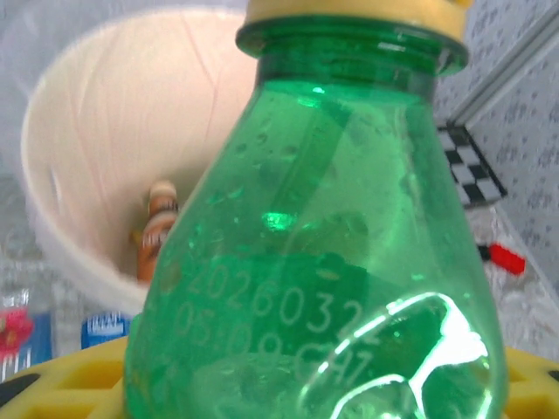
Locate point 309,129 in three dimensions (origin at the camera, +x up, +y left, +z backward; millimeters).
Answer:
(17, -5, -72)

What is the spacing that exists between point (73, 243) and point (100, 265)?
0.02 metres

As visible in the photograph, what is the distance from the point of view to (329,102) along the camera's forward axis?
0.238 ft

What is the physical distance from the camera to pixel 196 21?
29.6 cm

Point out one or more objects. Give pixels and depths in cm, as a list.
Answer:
- brown bottle (158, 230): 38.1 cm

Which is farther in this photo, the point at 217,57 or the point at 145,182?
the point at 145,182

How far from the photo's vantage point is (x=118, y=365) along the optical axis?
2.78 inches

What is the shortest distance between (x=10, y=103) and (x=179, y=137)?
8.03 inches

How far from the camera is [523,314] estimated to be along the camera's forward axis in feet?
1.90

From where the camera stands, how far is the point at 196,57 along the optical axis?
324 millimetres

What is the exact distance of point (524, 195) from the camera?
71.1 cm

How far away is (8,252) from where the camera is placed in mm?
435

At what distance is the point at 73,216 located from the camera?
0.25 metres

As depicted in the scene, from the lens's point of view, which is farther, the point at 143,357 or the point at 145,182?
the point at 145,182

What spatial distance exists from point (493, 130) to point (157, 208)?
2.369ft

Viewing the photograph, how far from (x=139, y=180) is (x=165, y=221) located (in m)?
0.06

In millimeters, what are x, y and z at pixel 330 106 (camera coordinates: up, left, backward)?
(22, -10, -72)
